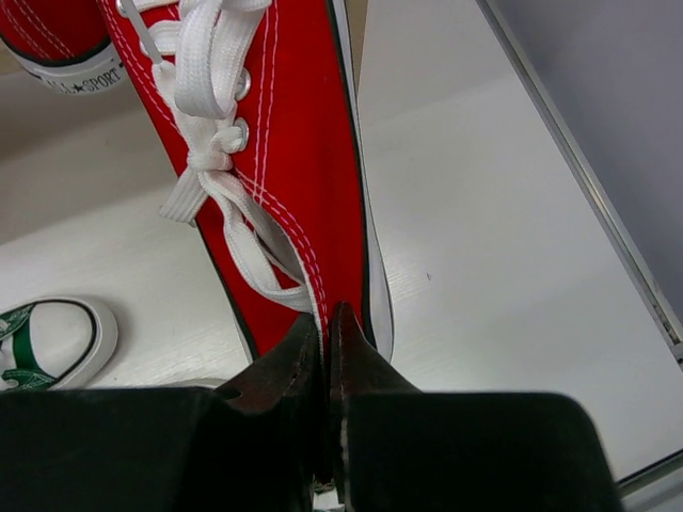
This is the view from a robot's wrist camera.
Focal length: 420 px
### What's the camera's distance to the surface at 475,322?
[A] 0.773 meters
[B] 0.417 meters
[B] 0.417 meters

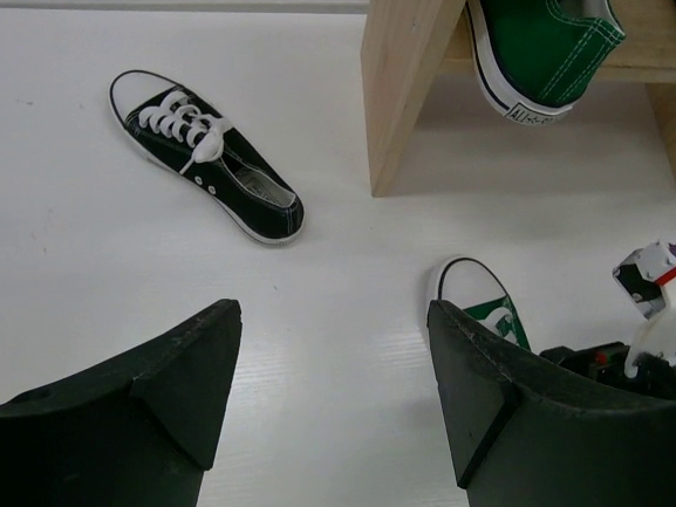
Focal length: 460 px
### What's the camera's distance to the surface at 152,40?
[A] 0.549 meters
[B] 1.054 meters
[A] 0.549 meters

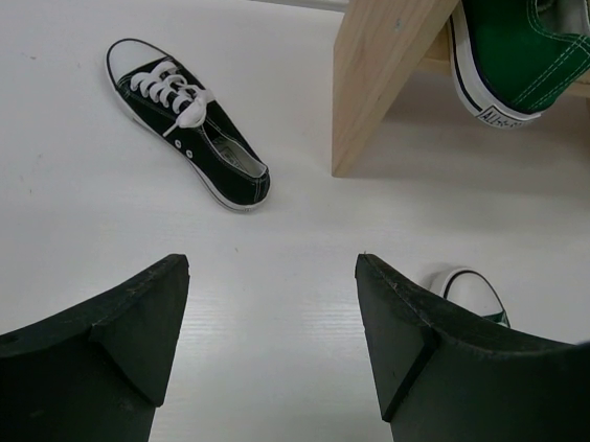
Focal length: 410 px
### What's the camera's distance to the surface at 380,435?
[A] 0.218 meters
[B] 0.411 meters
[B] 0.411 meters

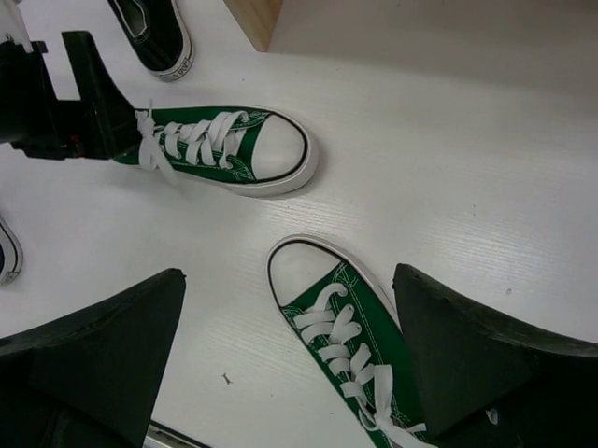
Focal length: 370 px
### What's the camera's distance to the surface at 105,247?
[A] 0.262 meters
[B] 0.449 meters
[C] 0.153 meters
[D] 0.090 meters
[B] 0.449 meters

